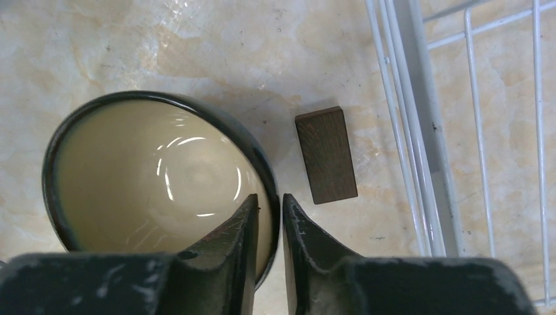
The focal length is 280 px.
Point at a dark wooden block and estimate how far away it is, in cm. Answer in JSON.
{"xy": [326, 155], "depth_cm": 17.9}
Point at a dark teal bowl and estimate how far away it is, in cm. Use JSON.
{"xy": [157, 184], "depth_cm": 18.4}
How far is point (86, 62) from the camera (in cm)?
18.3
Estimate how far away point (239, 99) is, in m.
0.185
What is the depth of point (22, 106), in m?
0.196
